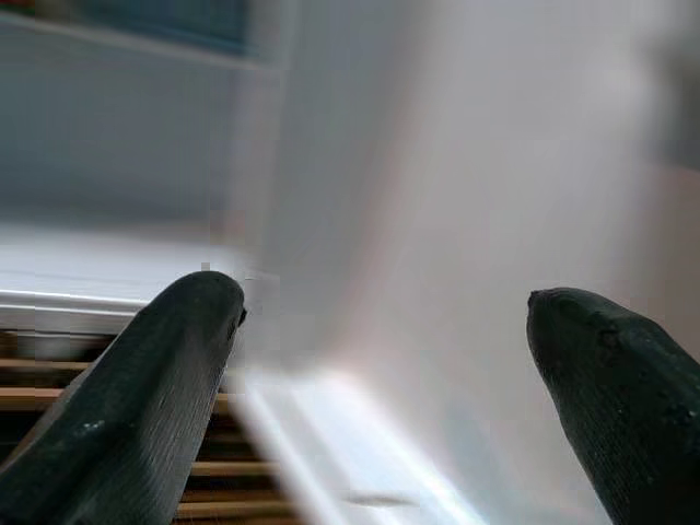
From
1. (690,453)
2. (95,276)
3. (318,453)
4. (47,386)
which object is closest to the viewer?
(690,453)

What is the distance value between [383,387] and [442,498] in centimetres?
5.8

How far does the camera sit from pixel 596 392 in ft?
0.24

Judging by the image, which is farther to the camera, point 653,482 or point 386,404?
point 386,404

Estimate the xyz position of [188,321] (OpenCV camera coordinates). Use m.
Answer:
(-0.026, 0.011, 0.073)

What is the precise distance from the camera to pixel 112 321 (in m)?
0.35

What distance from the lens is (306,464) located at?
19.7 centimetres

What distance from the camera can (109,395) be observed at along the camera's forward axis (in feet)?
0.19

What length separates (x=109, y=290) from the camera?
36.9 cm

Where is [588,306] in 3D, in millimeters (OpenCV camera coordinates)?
(45, 9, 80)

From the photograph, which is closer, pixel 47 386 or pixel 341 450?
pixel 341 450

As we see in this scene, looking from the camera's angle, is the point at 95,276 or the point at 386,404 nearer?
the point at 386,404

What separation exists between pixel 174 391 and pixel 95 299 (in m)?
0.34

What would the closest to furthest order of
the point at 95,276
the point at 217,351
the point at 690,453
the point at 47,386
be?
the point at 690,453 → the point at 217,351 → the point at 47,386 → the point at 95,276

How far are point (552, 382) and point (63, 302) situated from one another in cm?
36.9

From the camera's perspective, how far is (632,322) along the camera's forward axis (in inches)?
2.87

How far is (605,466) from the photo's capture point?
0.07 meters

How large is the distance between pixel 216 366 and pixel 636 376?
7.3 centimetres

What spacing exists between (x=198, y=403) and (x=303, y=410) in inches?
6.26

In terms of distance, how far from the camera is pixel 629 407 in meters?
0.07

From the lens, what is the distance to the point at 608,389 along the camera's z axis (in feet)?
0.23

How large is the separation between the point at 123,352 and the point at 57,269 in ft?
1.25

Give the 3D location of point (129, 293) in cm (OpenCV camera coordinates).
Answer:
(-18.1, 3.2, 36.8)
